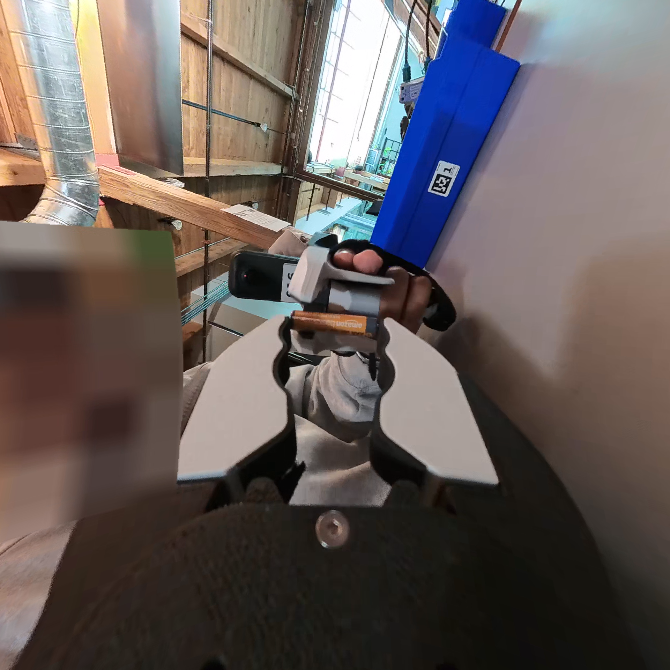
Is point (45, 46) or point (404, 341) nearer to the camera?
point (404, 341)

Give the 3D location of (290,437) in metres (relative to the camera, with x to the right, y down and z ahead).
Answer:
(-0.012, 0.027, 0.075)

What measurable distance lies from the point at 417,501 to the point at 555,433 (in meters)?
0.083

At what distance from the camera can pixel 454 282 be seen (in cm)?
29.4

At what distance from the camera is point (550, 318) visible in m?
0.133

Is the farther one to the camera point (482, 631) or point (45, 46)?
point (45, 46)

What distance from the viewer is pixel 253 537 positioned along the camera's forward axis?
4.9cm

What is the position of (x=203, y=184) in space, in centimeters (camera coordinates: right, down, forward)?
(-178.0, -204.5, 381.8)

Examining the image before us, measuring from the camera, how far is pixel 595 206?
0.129m

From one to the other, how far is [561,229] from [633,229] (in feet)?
0.149

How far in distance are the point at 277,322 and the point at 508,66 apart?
438 mm

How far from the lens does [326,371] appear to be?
429mm

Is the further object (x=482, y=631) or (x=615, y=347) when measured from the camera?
(x=615, y=347)

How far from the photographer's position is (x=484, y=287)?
0.215m

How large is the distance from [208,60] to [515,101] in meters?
3.812

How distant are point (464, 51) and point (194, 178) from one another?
13.784 feet

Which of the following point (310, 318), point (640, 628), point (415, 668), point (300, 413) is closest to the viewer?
point (415, 668)

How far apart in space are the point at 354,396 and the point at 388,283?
0.802 ft

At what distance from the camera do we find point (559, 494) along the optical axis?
0.061 m

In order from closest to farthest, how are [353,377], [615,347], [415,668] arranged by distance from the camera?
[415,668] < [615,347] < [353,377]

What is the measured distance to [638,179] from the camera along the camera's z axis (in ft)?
0.365

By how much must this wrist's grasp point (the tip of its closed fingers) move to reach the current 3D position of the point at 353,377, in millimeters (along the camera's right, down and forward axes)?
(25, 63, 220)

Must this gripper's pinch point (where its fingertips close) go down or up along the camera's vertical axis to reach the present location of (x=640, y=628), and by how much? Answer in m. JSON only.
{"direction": "down", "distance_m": 0.076}

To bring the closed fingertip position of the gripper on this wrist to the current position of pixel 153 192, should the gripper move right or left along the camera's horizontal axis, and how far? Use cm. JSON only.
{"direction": "left", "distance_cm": 127.5}

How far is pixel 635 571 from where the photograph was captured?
70mm

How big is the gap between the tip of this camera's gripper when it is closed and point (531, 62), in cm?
37.9

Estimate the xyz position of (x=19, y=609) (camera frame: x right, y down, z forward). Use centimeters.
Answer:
(-25.0, 21.8, 22.3)
